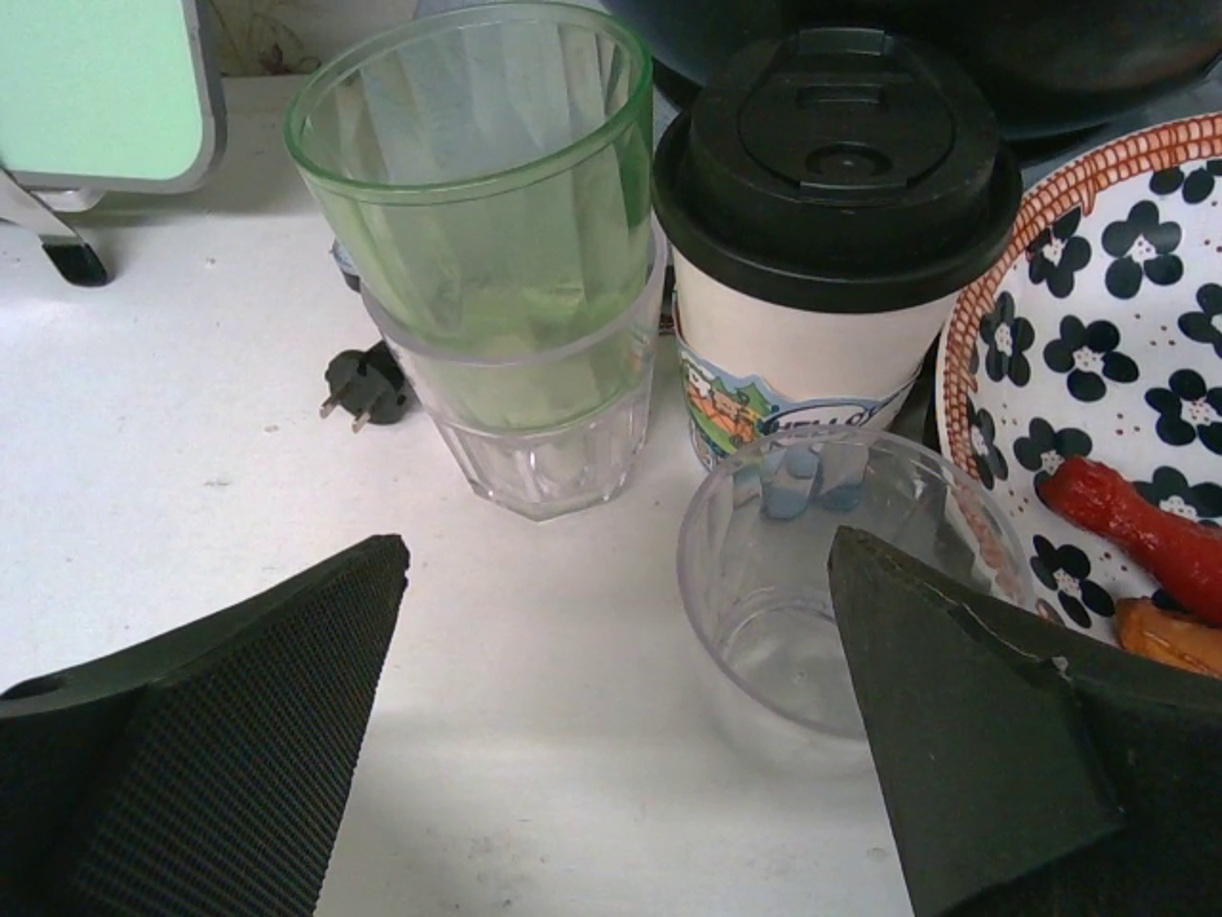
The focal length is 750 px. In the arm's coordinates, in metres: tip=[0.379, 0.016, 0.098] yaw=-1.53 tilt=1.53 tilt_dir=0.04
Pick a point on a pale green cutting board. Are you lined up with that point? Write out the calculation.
Pale green cutting board: pixel (111, 106)
Where the gripper would land if it went straight down: (617, 708)
Error right in the picture ≈ -0.193 m
Error up in the picture ≈ 0.212 m
Picture right, in the arm's axes = (cos(yaw), sin(yaw)) = (cos(-1.53), sin(-1.53)) = (0.041, -0.999)
Picture up, in the arm's axes = (-sin(yaw), cos(yaw)) = (0.999, 0.041)
Move = error right × picture right + error up × picture up = -0.193 × (0.041, -0.999) + 0.212 × (0.999, 0.041) = (0.204, 0.201) m
New position = tip + move = (0.379, 0.016) + (0.204, 0.201) = (0.583, 0.217) m
Distance to move = √(0.204² + 0.201²) = 0.286 m
Lined up (within 0.02 m)? 0.286 ≥ 0.02, so no
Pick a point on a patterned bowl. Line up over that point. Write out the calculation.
Patterned bowl: pixel (1083, 348)
Where the gripper would land if it went straight down: (617, 708)
Error right in the picture ≈ 0.147 m
Error up in the picture ≈ 0.091 m
Picture right, in the arm's axes = (cos(yaw), sin(yaw)) = (cos(-1.53), sin(-1.53)) = (0.041, -0.999)
Picture up, in the arm's axes = (-sin(yaw), cos(yaw)) = (0.999, 0.041)
Move = error right × picture right + error up × picture up = 0.147 × (0.041, -0.999) + 0.091 × (0.999, 0.041) = (0.097, -0.143) m
New position = tip + move = (0.379, 0.016) + (0.097, -0.143) = (0.476, -0.127) m
Distance to move = √(0.097² + (-0.143)²) = 0.173 m
Lined up before the move (within 0.02 m)? 0.173 ≥ 0.02, so no
